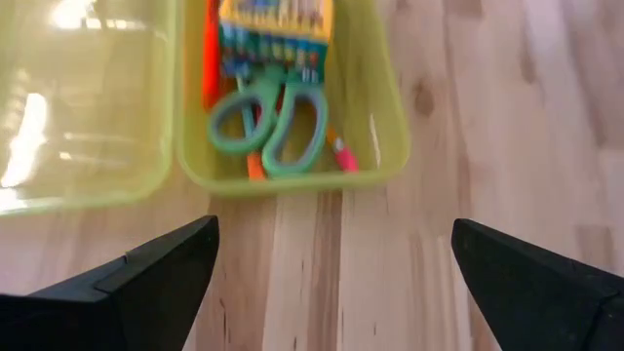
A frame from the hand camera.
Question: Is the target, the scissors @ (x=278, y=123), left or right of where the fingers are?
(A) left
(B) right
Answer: (A)

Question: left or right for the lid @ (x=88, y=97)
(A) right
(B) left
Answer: (B)

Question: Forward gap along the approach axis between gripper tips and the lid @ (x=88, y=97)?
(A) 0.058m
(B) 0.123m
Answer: (B)

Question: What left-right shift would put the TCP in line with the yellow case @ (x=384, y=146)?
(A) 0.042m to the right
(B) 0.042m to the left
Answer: (A)

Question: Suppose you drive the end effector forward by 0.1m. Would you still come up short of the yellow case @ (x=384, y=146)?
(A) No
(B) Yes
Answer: (B)

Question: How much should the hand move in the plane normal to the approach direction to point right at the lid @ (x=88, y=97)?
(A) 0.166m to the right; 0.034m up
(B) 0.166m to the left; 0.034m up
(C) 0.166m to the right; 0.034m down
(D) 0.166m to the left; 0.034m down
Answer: (B)

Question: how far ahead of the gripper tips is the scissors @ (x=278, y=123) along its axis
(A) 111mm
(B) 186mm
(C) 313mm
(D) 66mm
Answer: (A)

